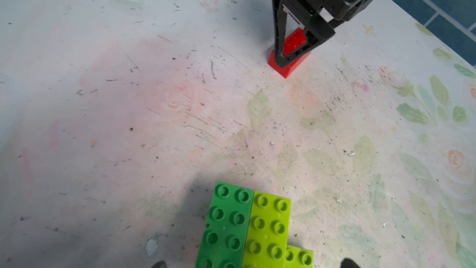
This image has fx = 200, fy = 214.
Query: Is the arm lined up on the lime brick at (x=265, y=248), give or take 0.74 in?
Result: no
Query: Measured only along the gripper's pointing direction, how far away from the fingertips is the lime brick at (x=265, y=248)? Reply in plain English.
Result: Still 1.5 in.
